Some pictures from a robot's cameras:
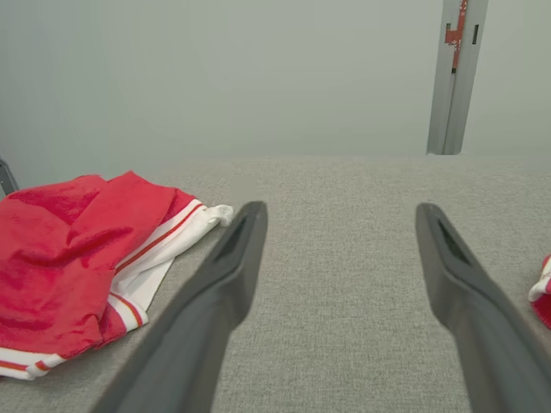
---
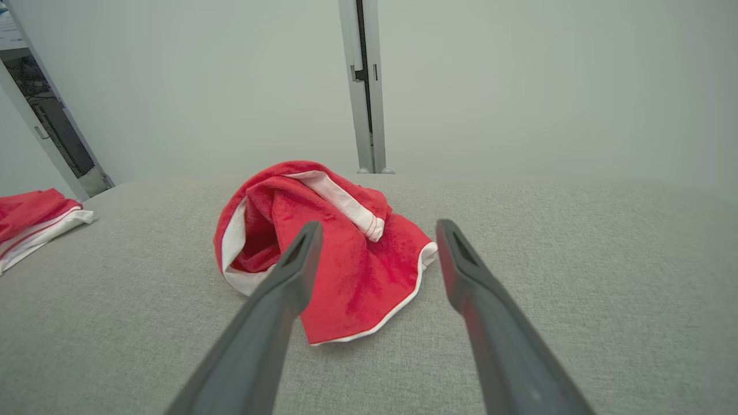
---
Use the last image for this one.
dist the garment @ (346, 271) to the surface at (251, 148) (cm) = 72.7
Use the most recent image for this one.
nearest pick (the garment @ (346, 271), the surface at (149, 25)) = garment @ (346, 271)
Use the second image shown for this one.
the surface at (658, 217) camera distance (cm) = 31.4
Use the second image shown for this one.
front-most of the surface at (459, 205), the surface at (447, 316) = surface at (447, 316)
